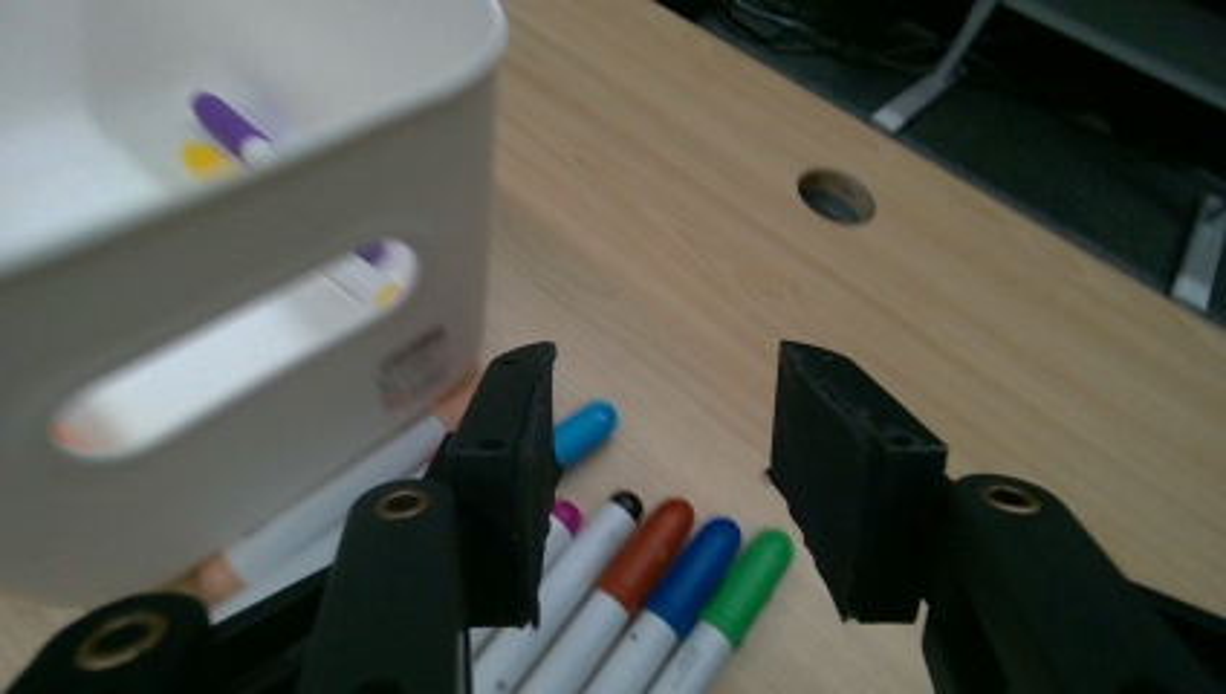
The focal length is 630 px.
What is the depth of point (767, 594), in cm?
22.0
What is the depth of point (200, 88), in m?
0.313
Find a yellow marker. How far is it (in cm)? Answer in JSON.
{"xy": [200, 160], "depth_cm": 29.8}
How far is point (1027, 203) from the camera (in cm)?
150.3
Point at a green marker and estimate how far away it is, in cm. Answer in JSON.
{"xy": [747, 588], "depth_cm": 21.7}
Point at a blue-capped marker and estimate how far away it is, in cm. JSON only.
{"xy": [666, 620], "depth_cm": 20.7}
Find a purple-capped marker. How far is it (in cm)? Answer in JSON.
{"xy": [224, 122], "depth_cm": 29.5}
